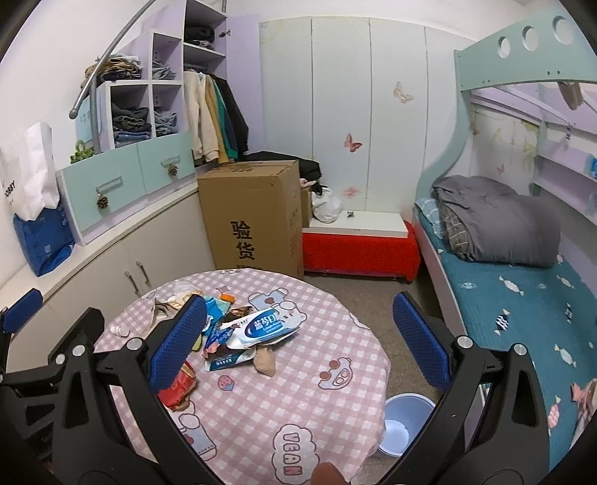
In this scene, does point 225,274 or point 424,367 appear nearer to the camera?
point 424,367

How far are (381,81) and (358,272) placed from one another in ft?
4.29

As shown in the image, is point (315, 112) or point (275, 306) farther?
point (315, 112)

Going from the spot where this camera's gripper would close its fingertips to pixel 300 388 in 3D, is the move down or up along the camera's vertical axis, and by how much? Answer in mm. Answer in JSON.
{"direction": "down", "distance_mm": 201}

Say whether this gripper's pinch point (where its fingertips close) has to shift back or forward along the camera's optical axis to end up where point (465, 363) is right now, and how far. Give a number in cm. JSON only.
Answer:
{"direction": "back", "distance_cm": 7.7}

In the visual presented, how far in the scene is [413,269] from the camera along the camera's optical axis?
1397 millimetres

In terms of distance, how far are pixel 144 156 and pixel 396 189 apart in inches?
61.50

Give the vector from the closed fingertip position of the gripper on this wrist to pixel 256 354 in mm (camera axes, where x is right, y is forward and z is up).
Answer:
(-67, 178, -152)

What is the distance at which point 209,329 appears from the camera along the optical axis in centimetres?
38.1

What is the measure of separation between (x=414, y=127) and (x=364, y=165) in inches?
18.15

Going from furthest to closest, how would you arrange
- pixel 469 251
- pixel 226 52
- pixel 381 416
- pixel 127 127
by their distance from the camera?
pixel 226 52, pixel 469 251, pixel 127 127, pixel 381 416

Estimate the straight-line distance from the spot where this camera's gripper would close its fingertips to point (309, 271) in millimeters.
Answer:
1471

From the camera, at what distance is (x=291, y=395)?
27.4 centimetres

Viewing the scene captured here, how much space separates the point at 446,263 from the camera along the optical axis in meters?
0.98

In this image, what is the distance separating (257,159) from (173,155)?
57.6 centimetres

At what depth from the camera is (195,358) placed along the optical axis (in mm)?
327

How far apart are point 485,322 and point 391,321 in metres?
0.65

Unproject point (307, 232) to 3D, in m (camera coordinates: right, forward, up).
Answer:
(0.047, 1.453, -0.019)

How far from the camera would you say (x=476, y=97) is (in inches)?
41.04

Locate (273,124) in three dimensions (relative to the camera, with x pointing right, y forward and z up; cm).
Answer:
(-18.5, 151.1, 75.3)

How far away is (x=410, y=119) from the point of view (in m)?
1.30

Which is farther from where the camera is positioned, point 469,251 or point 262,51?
point 262,51

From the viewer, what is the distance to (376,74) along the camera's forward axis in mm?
1212

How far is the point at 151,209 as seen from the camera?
0.84 meters

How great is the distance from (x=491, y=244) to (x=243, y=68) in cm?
186.2

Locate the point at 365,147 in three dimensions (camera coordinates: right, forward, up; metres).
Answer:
(0.451, 1.468, 0.563)

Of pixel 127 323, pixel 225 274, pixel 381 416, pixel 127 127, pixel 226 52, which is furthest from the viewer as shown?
pixel 226 52
